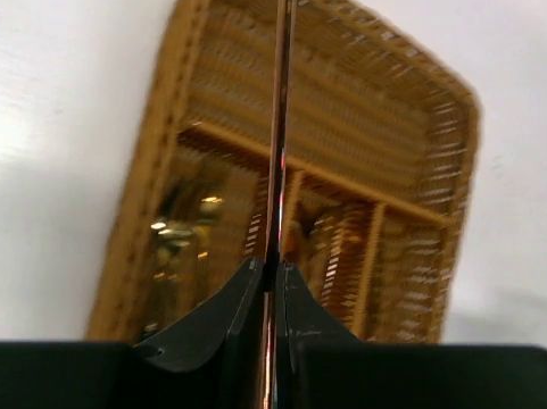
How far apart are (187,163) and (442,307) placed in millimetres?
259

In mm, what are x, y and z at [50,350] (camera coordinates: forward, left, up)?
(33, 17, -11)

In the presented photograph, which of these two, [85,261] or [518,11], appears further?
[518,11]

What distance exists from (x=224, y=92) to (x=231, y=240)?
0.360 feet

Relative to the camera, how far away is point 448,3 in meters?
0.48

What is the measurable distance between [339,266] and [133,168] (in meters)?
0.19

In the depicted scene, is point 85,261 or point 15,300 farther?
point 85,261

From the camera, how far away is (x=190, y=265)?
322 millimetres

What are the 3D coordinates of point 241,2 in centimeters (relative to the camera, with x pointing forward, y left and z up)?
(32.7, 2.3, 14.6)

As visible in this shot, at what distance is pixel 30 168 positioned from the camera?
0.28 m

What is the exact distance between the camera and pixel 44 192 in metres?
0.28

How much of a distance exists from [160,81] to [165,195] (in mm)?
78

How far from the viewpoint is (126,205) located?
10.15 inches

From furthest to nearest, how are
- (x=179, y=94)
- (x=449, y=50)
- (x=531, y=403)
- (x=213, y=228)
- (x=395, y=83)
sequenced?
(x=449, y=50)
(x=395, y=83)
(x=213, y=228)
(x=179, y=94)
(x=531, y=403)

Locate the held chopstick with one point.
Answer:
[282,115]

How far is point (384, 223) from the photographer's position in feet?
1.39

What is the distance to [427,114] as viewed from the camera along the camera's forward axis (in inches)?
17.24

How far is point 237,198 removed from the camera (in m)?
0.34
